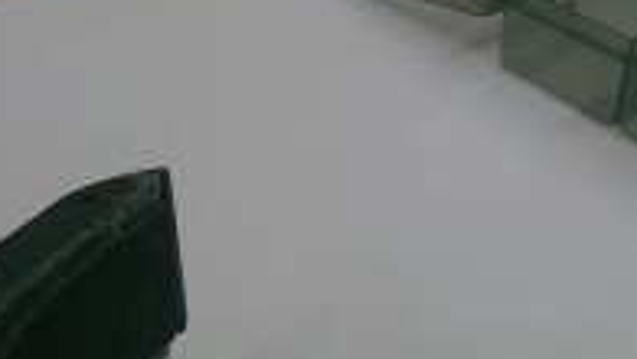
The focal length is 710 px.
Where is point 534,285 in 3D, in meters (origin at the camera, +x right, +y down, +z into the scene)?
(0.065, 0.032, 0.209)

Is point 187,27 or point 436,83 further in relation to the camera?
point 187,27

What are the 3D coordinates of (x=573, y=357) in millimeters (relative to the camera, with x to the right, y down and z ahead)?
(70, 49, 188)

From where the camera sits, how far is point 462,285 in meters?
0.212

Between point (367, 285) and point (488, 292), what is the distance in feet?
0.119

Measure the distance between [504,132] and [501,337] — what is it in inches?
3.83

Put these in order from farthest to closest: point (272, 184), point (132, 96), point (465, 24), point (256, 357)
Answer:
point (465, 24), point (132, 96), point (272, 184), point (256, 357)

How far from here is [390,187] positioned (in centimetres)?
24.9

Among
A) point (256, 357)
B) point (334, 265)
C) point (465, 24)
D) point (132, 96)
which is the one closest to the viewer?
point (256, 357)

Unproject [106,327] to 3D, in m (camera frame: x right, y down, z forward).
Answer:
(-0.020, 0.014, 0.075)

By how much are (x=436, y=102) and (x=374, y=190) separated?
5.9cm

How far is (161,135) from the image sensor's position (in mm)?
284

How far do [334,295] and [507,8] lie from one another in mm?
140

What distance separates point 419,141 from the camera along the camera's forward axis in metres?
0.268

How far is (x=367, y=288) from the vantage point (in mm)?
216

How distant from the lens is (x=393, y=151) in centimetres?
26.5

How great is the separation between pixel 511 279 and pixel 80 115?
0.182 m

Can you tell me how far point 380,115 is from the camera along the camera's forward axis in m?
0.282

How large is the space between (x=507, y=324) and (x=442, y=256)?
3.3 cm

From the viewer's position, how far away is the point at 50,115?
301 millimetres

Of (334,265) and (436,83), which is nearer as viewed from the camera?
(334,265)

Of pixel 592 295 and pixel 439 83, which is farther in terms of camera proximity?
pixel 439 83

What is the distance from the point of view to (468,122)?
0.274 meters
